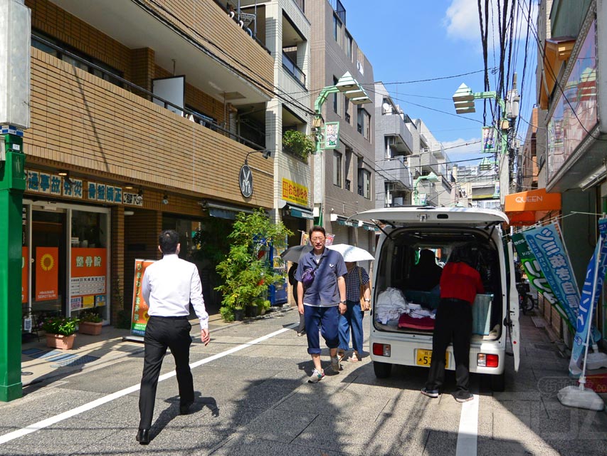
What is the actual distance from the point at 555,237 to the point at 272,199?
10.1m

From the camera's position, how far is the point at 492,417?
201 inches

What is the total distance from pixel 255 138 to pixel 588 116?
44.1 ft

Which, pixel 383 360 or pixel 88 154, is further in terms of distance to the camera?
pixel 88 154

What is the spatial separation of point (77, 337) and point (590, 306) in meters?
8.68

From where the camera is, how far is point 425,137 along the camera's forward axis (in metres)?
52.9

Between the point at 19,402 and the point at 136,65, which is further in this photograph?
the point at 136,65

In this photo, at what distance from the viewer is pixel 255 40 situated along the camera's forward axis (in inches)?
575

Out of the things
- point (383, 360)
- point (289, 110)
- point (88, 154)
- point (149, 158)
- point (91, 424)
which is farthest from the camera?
point (289, 110)

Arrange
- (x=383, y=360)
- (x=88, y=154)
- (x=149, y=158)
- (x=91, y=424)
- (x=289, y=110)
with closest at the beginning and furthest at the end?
(x=91, y=424), (x=383, y=360), (x=88, y=154), (x=149, y=158), (x=289, y=110)

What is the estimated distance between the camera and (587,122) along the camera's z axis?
212 inches

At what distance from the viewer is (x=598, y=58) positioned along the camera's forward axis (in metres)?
4.84

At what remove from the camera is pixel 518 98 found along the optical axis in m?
20.4

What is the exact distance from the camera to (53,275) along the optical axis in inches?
379

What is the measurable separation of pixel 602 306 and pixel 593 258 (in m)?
2.58

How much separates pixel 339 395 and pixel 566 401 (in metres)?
2.44

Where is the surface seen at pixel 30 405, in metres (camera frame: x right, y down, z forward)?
(-3.02, 1.96, 5.53)

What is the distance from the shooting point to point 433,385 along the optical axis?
567cm

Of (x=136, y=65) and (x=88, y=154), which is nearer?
(x=88, y=154)

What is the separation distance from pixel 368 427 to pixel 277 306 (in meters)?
11.0

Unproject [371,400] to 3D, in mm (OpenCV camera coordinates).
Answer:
(757, 1935, 5662)

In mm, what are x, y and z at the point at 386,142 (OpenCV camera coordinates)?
(5850, -6083, 35819)

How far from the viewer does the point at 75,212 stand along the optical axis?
10.2 metres
